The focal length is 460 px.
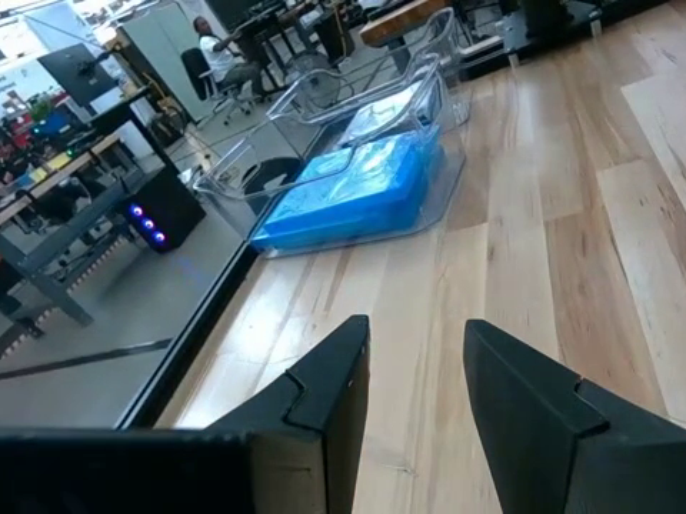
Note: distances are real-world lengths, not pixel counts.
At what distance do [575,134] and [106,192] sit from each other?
4.05 m

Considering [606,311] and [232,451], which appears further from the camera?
[606,311]

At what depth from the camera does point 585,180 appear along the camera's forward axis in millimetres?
357

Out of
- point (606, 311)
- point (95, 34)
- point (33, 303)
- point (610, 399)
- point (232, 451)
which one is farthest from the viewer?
point (95, 34)

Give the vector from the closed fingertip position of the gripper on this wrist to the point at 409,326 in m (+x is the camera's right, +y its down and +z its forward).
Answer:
(0.030, 0.031, 0.231)

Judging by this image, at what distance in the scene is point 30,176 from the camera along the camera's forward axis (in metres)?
3.59

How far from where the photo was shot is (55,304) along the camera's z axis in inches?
136.26

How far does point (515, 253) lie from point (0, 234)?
12.162ft

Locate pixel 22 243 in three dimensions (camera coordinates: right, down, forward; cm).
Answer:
(-226.5, -9.5, 346.5)

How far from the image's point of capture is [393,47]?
1869mm

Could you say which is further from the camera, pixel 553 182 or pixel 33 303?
pixel 33 303

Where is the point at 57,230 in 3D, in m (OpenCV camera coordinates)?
(-2.041, -0.189, 3.498)

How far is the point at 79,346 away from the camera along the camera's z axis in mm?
3346

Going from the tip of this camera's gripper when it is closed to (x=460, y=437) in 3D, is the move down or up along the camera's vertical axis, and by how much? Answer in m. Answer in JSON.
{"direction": "down", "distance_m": 0.080}

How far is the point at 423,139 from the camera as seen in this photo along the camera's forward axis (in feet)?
1.73

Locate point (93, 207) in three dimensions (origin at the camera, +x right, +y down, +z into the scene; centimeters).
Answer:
(-187.7, -37.3, 366.4)

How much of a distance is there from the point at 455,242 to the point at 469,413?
166 mm

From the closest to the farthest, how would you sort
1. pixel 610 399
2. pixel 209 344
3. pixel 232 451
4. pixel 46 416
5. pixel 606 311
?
pixel 232 451 < pixel 610 399 < pixel 606 311 < pixel 209 344 < pixel 46 416

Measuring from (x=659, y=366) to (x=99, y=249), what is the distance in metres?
4.43

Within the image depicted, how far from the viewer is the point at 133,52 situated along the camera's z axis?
4843 millimetres

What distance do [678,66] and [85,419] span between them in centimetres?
288.0

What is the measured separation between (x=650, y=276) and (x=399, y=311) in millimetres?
174

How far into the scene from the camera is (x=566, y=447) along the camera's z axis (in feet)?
0.19

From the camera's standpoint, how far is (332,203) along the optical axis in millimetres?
481

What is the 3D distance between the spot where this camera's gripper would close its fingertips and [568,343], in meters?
0.19

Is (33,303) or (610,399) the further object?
(33,303)

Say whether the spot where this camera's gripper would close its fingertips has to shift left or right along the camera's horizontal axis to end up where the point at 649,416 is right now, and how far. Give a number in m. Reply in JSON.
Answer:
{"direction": "right", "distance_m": 0.022}
